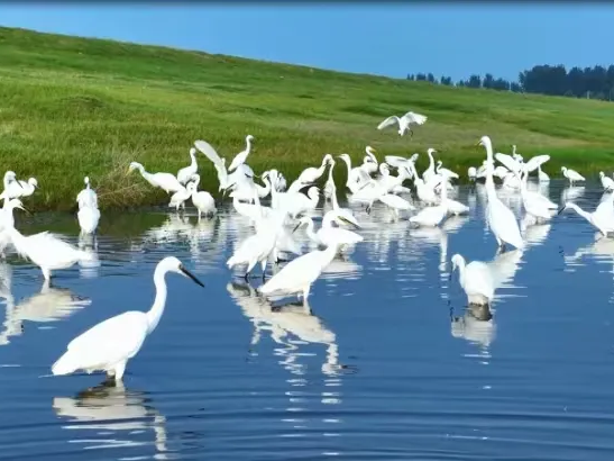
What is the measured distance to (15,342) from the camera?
41.7 feet

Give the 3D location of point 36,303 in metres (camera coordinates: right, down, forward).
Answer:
(-3.35, 0.90, 15.27)

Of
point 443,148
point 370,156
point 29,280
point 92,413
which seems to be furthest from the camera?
point 443,148

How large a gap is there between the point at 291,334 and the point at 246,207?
9.59m

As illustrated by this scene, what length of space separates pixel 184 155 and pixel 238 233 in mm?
13960

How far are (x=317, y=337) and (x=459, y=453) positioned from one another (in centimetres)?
444

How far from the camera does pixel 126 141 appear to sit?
39.8 metres

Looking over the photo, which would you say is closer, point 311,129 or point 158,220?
point 158,220

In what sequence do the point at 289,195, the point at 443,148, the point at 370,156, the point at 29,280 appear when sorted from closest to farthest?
the point at 29,280, the point at 289,195, the point at 370,156, the point at 443,148

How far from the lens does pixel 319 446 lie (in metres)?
8.86

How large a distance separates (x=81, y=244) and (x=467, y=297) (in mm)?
8649

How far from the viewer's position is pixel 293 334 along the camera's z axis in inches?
519

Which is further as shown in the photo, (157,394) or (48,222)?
(48,222)

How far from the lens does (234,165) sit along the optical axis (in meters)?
25.6

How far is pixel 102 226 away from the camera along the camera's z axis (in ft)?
82.4

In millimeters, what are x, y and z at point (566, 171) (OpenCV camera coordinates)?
(8755, -1990, 41781)

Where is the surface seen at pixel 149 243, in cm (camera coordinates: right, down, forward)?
(-280, 23, 2199)

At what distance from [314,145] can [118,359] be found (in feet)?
111

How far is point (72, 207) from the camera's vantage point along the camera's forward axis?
27.4 m

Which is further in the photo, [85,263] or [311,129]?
[311,129]

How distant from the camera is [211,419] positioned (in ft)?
31.7

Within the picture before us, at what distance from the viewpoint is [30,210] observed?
26.6 meters

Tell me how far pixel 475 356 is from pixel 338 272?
20.9 ft
